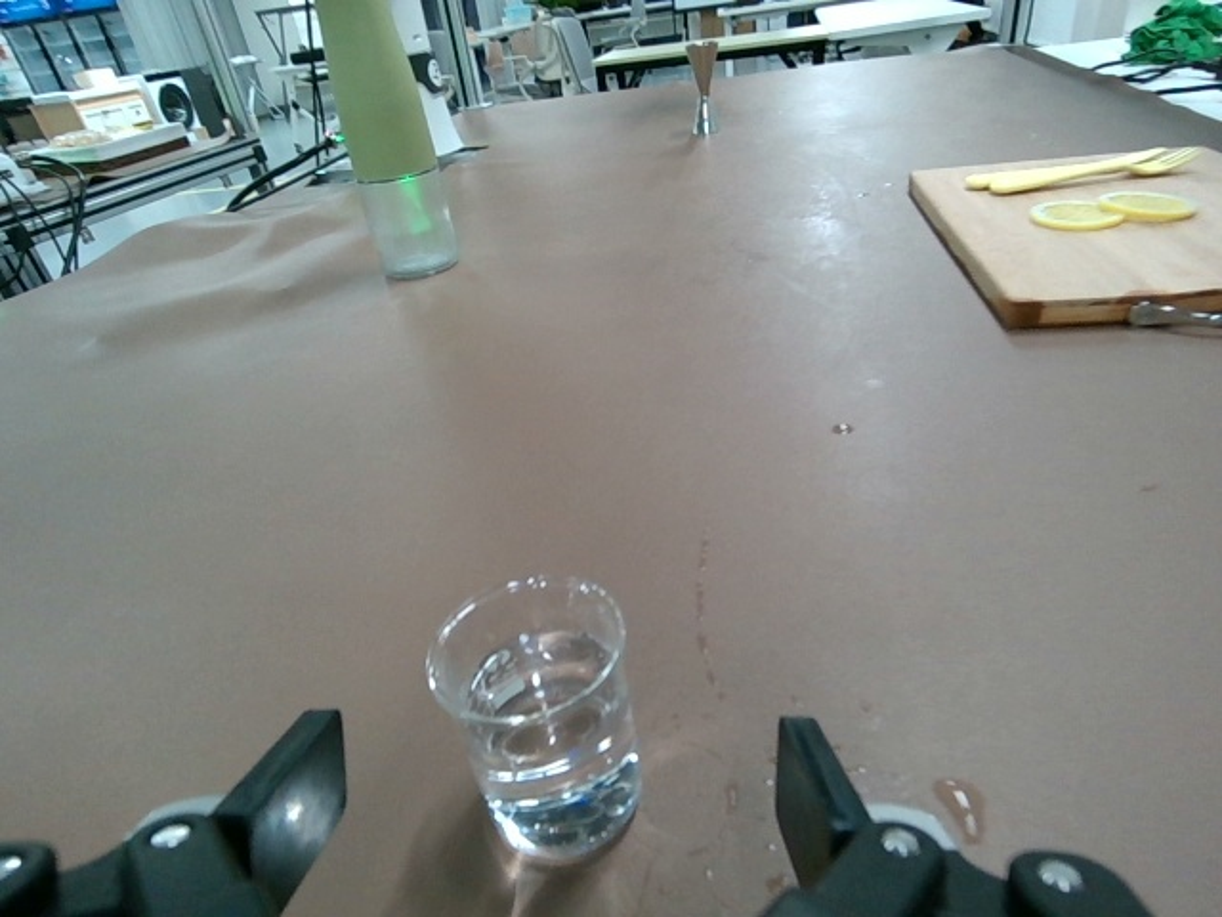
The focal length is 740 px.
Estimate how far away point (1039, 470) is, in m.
0.30
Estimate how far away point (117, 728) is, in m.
0.25
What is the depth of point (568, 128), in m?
1.26
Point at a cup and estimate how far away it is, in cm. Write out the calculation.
Location: (527, 660)
Edge pixels: (496, 589), (614, 840)
Apparent span = √((614 - 496)² + (840 - 589)²) = 277 px
Physical span ≈ 7.8 cm
Distance = focal length × physical span / apparent span = 740 × 7.8 / 277 = 20.8 cm
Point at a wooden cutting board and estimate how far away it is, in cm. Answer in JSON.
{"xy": [1041, 277], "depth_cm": 43.2}
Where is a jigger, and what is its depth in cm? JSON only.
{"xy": [701, 56], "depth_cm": 102.0}
